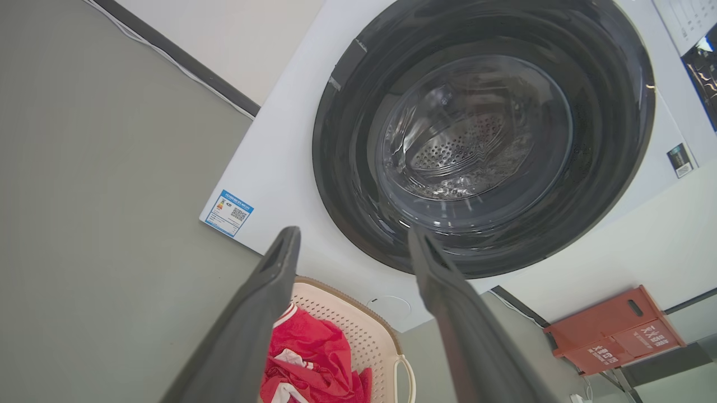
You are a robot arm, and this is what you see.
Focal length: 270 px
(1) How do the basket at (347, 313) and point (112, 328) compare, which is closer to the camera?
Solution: Point (112, 328)
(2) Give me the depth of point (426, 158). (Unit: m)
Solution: ~0.539m
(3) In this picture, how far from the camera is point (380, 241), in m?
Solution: ~0.587m
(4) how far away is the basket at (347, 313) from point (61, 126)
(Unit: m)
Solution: ~0.758m
